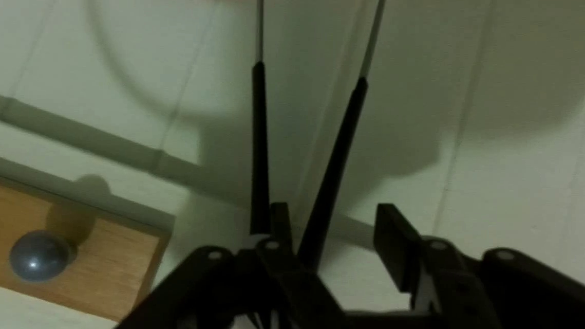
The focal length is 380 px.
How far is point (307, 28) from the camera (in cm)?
23.1
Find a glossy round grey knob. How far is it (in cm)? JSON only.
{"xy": [43, 253], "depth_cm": 13.8}
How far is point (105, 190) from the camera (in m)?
0.183
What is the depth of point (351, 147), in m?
0.227
